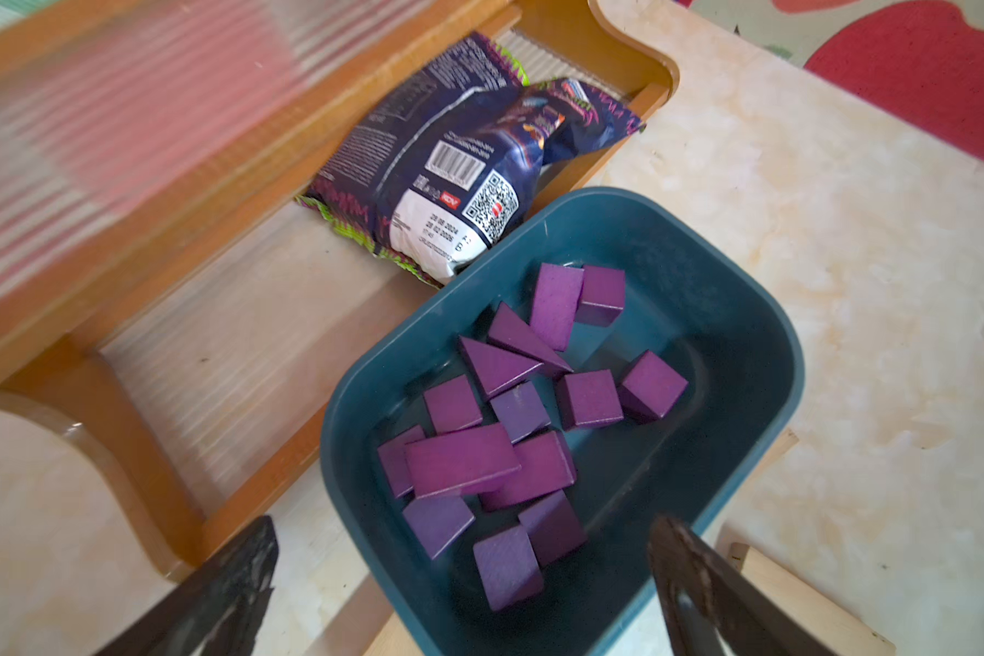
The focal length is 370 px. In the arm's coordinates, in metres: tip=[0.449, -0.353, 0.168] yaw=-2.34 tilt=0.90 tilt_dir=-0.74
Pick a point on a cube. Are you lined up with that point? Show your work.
Cube: at (653, 387)
Where the gripper would land if it went straight down: (466, 514)
Gap right in the image ≈ 0.115 m
Gap up in the image ≈ 0.065 m
Image right, in the arm's axes = (cos(yaw), sin(yaw)) = (cos(-2.34), sin(-2.34)) = (-0.696, -0.718)
Image up, in the arm's axes = (-sin(yaw), cos(yaw)) = (0.718, -0.696)
Move = gap right × image right + gap up × image up = 0.115 × (-0.696, -0.718) + 0.065 × (0.718, -0.696) = (-0.033, -0.128) m
Target = tip + move = (0.449, -0.353) + (-0.033, -0.128) = (0.416, -0.481) m
Distance to move = √((-0.033)² + (-0.128)²) = 0.132 m
Lined up (within 0.02 m)? 0.132 ≥ 0.02, so no
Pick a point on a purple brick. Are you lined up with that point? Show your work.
Purple brick: at (510, 574)
Where the gripper would land if it went straight down: (466, 514)
Gap right in the image ≈ 0.023 m
Gap up in the image ≈ -0.027 m
Image right, in the arm's axes = (cos(yaw), sin(yaw)) = (cos(-2.34), sin(-2.34)) = (-0.696, -0.718)
Image up, in the arm's axes = (-sin(yaw), cos(yaw)) = (0.718, -0.696)
Move = gap right × image right + gap up × image up = 0.023 × (-0.696, -0.718) + (-0.027) × (0.718, -0.696) = (-0.035, 0.002) m
Target = tip + move = (0.449, -0.353) + (-0.035, 0.002) = (0.414, -0.351) m
Distance to move = √((-0.035)² + 0.002²) = 0.035 m
Lined up (within 0.02 m)? 0.035 ≥ 0.02, so no
